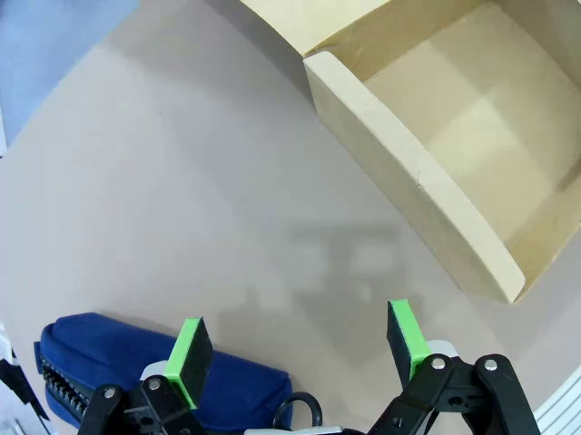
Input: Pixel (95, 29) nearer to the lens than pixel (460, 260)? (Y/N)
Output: N
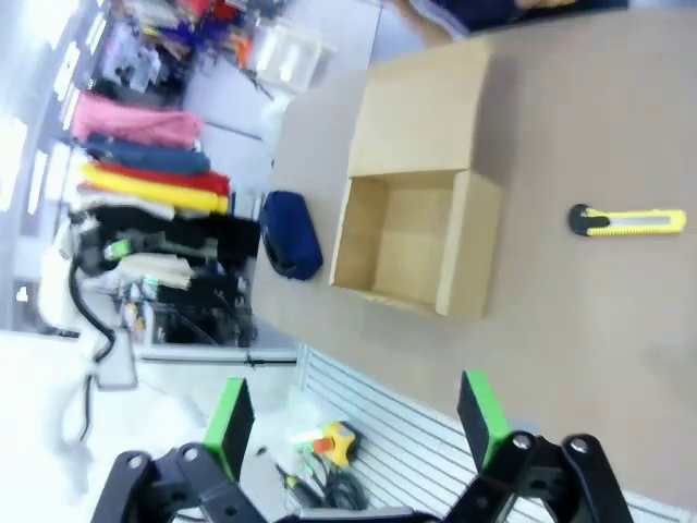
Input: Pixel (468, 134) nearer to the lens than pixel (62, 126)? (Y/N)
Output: Y
